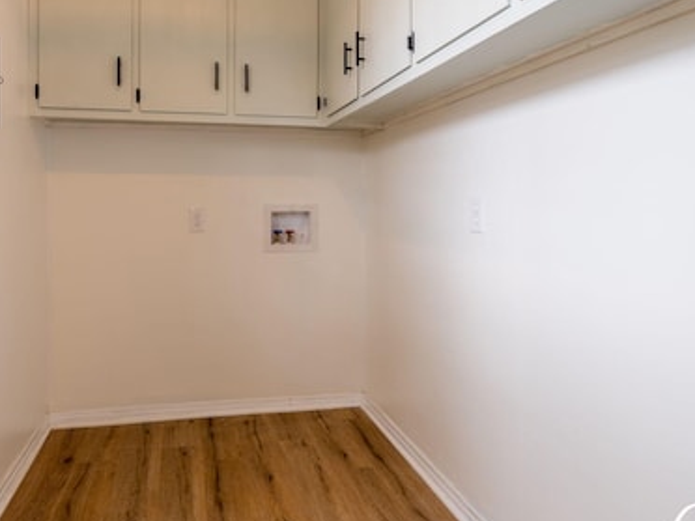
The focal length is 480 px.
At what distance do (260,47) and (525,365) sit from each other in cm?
183

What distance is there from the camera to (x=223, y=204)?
2.58m

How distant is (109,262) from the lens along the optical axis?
2.43 meters

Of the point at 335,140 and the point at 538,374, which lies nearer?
the point at 538,374

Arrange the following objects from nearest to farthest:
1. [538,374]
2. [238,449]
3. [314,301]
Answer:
[538,374], [238,449], [314,301]

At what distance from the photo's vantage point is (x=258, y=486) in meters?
2.06

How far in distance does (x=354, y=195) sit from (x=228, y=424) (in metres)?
1.43

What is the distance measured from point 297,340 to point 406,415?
72cm

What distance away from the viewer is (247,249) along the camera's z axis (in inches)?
104

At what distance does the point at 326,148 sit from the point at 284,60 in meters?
0.56

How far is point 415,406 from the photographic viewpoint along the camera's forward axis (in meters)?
2.35

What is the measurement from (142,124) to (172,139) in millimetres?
174

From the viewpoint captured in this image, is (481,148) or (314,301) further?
(314,301)

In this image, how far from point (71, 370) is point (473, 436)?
1965mm

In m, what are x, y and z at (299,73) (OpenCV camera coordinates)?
(-0.26, -0.97, 2.39)

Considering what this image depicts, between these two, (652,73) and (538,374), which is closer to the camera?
(652,73)

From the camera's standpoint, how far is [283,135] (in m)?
2.64

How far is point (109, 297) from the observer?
2.45 m

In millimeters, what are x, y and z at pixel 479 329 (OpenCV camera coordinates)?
(449, 235, 1843)

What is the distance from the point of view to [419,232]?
224 cm

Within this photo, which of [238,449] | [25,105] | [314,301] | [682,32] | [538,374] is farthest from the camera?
[314,301]

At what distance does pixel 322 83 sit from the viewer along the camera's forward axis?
2.42 m

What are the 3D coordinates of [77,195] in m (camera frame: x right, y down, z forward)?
(-1.42, -0.34, 2.34)
